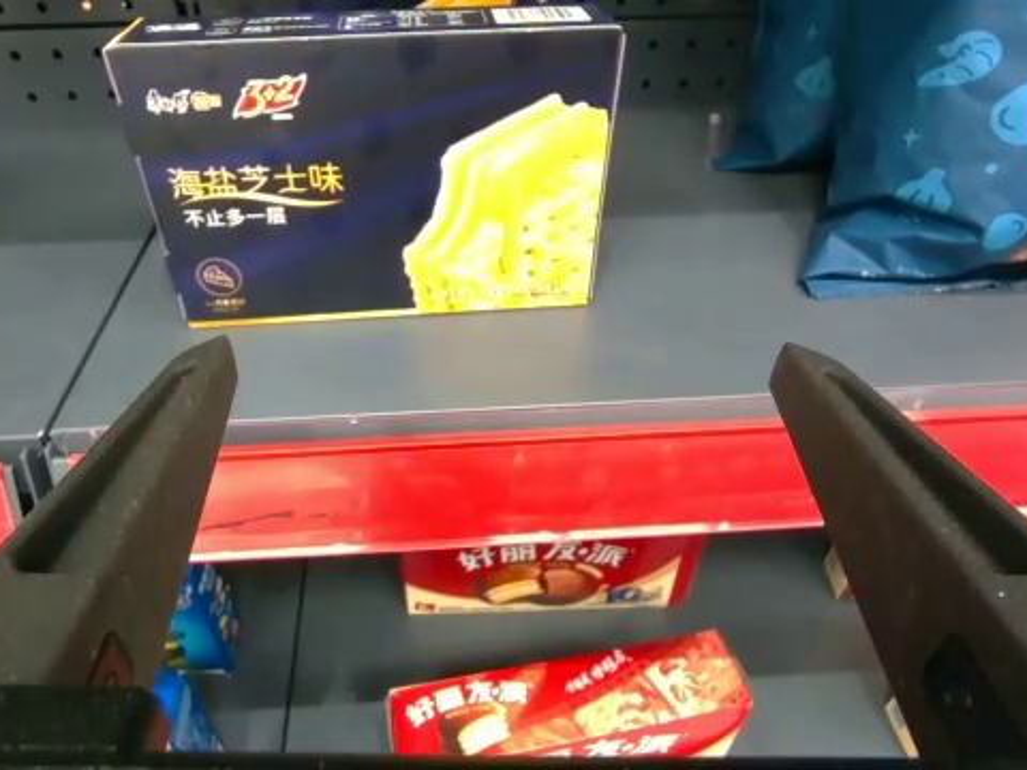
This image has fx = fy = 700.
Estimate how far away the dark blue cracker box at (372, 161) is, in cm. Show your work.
True span: about 16.9 cm
Edges: (142, 174), (608, 148)
Span in pixels = sqrt((608 - 142)^2 + (174 - 148)^2) = 467 px
Distance from the camera = focal length * true span / span in pixels = 700 * 16.9 / 467 = 25.3 cm
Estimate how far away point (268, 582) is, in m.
0.660
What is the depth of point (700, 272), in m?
0.306
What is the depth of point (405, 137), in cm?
25.0
